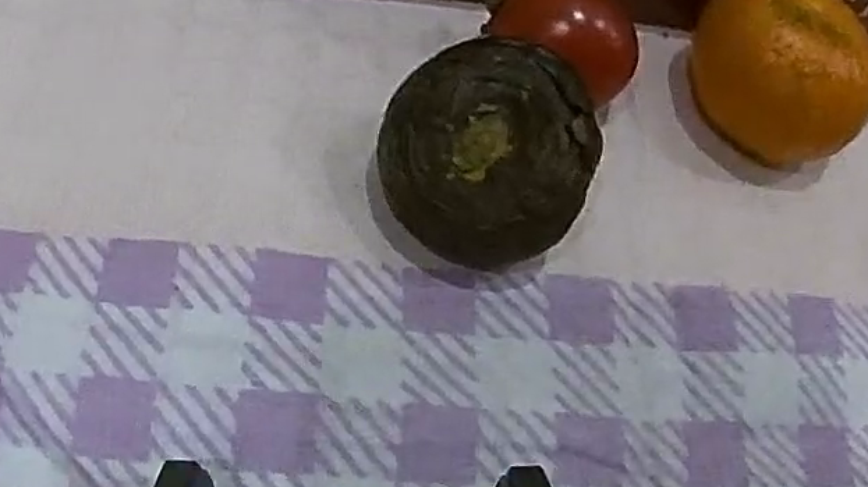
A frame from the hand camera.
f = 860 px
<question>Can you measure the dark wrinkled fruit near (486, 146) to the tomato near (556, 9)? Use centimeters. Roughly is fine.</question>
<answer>3 cm.</answer>
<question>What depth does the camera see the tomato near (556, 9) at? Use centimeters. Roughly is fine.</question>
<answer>15 cm.</answer>
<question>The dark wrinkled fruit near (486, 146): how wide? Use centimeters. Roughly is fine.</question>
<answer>4 cm.</answer>
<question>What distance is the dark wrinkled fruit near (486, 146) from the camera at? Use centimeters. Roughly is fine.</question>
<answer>14 cm.</answer>
